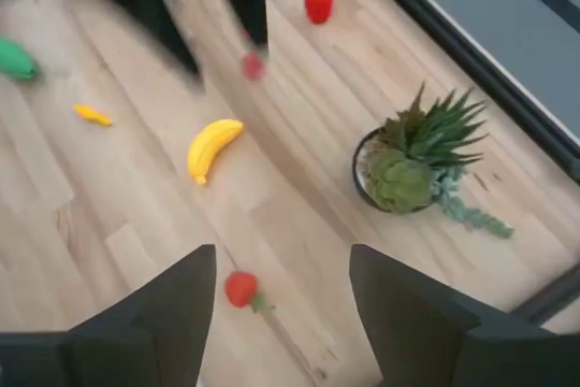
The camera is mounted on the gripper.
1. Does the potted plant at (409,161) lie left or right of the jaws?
Pretty sure it's right.
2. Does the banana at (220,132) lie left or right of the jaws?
Pretty sure it's left.
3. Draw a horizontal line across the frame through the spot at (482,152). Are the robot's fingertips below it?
Yes.
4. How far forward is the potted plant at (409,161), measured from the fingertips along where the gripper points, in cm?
25.4 cm or so.
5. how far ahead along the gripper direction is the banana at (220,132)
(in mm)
The banana at (220,132): 355 mm.
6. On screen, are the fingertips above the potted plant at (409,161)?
No.
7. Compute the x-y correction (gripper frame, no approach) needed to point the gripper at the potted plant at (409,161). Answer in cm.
It's 15.0 cm right and 3.9 cm down.
